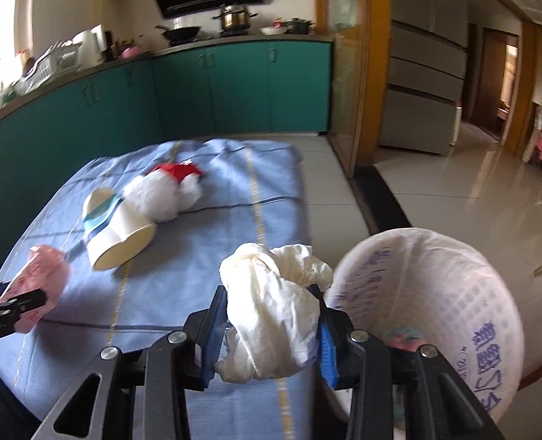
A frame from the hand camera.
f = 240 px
the table at pixel 180,251 z-depth: 10.1 inches
pixel of the white tissue wad: 273,297
the lined bin at pixel 447,290 to the point at 180,243 straight line: 15.5 inches
the point at 253,212 to the point at 225,127 dist: 63.2 inches
